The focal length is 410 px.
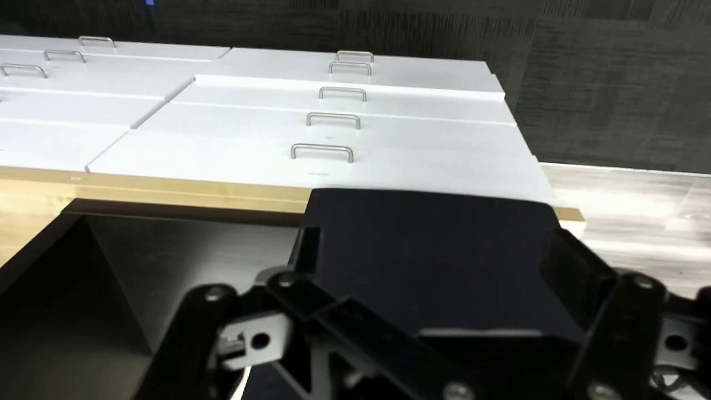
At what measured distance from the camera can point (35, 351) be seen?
559mm

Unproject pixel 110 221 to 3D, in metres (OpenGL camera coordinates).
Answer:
(-0.388, -0.032, -0.639)

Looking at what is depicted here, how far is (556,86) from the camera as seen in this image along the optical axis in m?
1.41

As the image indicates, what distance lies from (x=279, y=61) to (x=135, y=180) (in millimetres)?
670

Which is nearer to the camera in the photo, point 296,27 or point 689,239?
point 296,27

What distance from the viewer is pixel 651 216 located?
167.1 cm

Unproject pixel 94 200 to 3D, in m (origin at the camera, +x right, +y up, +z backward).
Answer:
(-0.421, 0.001, -0.650)

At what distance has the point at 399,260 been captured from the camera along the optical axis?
0.45m

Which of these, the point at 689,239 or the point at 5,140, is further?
the point at 689,239

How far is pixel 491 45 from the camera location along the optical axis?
4.420ft

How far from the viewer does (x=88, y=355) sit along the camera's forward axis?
0.67 m

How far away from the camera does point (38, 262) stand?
1.830 feet

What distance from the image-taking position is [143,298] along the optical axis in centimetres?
75.2

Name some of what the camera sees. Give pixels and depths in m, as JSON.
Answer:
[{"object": "white fronts", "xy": [435, 169], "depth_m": 0.713}]

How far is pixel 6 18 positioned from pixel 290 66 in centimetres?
109.3

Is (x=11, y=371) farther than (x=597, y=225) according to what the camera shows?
No

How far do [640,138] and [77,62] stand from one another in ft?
6.03

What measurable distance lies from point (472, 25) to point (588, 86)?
1.506ft
